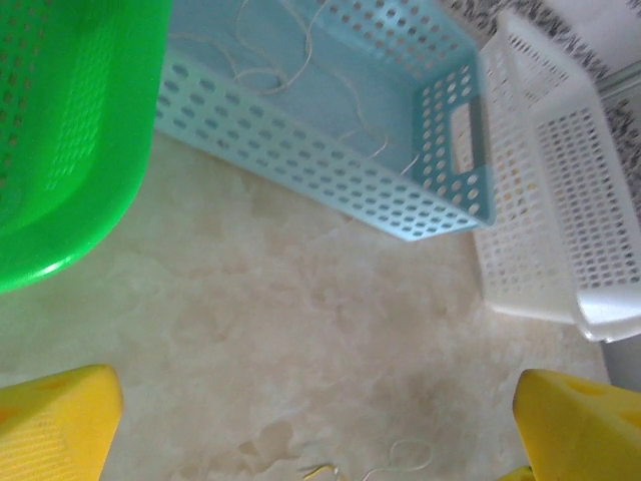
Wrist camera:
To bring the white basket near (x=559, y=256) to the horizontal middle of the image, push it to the left.
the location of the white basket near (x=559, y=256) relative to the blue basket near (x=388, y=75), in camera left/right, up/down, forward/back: 13.6 cm right, 19.4 cm down and 8.3 cm back
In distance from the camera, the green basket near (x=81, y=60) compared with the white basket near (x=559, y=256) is closer.
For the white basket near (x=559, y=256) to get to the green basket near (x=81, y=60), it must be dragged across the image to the left.
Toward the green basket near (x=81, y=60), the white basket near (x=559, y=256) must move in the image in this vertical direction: up.
